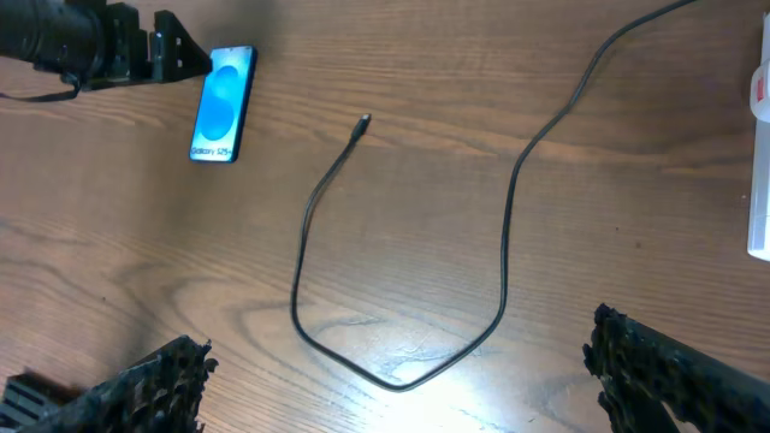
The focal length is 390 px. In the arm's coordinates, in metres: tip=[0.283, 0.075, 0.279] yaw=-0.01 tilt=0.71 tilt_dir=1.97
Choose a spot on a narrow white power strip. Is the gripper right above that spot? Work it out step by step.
Narrow white power strip: at (763, 184)
Where the gripper would land: (483, 315)
Gap right in the picture ~ 0.214 m
Gap up in the picture ~ 0.100 m
Picture right, in the arm's axes = (cos(yaw), sin(yaw)) = (cos(-0.01), sin(-0.01)) = (1.000, -0.010)
Picture up, in the arm's axes = (-sin(yaw), cos(yaw)) = (0.010, 1.000)
Move = gap right * picture right + gap up * picture up = 0.214 * (1.000, -0.010) + 0.100 * (0.010, 1.000) = (0.215, 0.098) m
New position = tip + move = (0.283, 0.075) + (0.215, 0.098) = (0.498, 0.173) m
Distance to move = sqrt(0.215**2 + 0.098**2) = 0.236 m
Lined up (within 0.02 m)? 0.236 >= 0.02, so no
